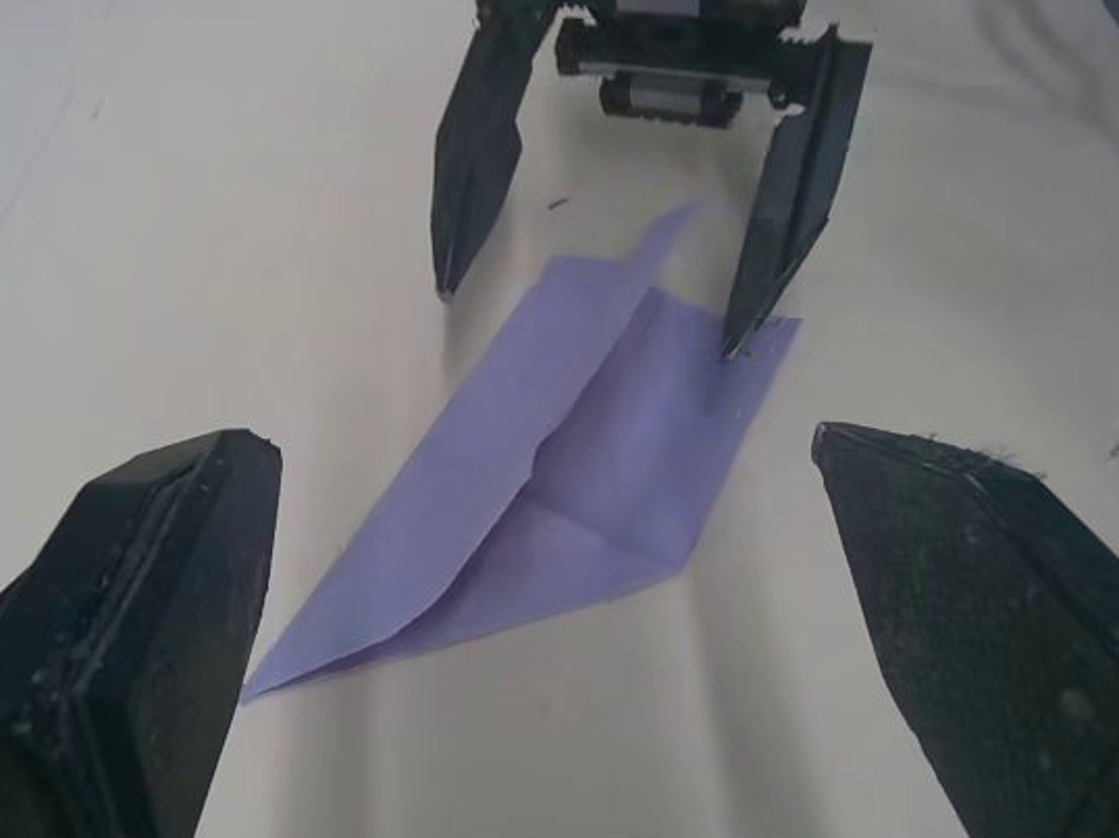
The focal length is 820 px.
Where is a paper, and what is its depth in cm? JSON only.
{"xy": [560, 487], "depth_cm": 20.1}
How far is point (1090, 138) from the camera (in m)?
0.234
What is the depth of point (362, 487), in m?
0.213
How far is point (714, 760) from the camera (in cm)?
16.9
